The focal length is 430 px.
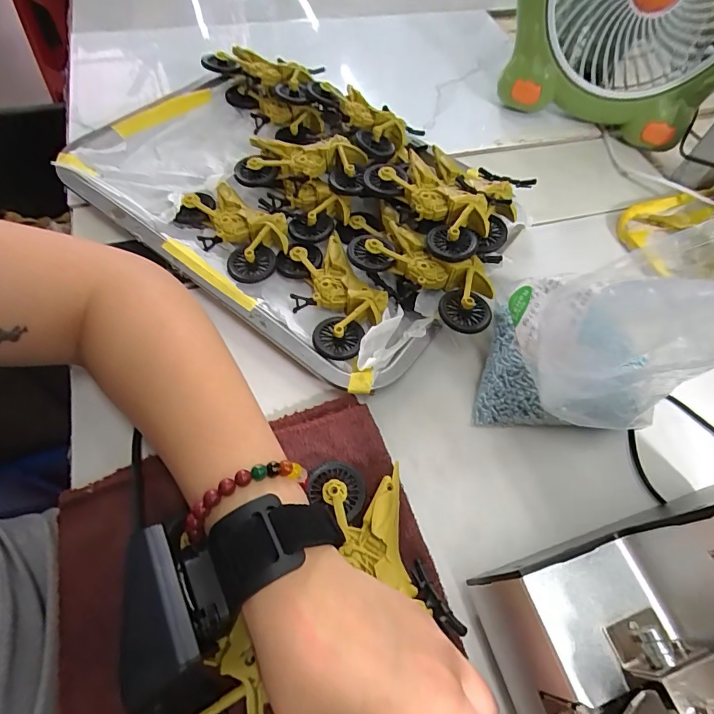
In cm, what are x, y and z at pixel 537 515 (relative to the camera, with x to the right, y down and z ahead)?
(11.7, 10.2, 27.9)

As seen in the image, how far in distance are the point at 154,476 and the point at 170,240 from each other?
178 mm

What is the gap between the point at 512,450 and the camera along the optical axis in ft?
0.984

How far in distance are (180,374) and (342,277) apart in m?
0.144

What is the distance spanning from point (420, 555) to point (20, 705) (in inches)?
11.67

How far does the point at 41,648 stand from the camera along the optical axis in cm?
32.0

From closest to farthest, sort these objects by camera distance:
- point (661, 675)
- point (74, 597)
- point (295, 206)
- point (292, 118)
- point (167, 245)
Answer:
point (661, 675) → point (74, 597) → point (167, 245) → point (295, 206) → point (292, 118)

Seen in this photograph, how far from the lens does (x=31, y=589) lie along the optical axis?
1.119 feet

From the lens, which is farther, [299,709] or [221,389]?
[221,389]

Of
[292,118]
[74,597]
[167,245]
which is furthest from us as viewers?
[292,118]

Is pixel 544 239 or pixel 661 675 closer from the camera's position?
pixel 661 675

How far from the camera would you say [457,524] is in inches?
10.79

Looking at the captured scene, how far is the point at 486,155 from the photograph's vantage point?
18.07 inches

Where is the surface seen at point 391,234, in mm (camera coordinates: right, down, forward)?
(28, -98, 347)

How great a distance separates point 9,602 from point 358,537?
28.9 cm

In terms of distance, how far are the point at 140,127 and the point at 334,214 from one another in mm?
206

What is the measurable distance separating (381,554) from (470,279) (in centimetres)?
19.6

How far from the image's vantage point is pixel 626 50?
1.598 feet

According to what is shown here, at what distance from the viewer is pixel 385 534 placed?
242mm

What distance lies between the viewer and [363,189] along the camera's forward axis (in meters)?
0.355

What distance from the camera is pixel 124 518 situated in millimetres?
245

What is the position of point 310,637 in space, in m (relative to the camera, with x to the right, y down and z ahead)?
(-0.019, 0.113, 0.174)

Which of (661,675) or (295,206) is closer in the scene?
(661,675)
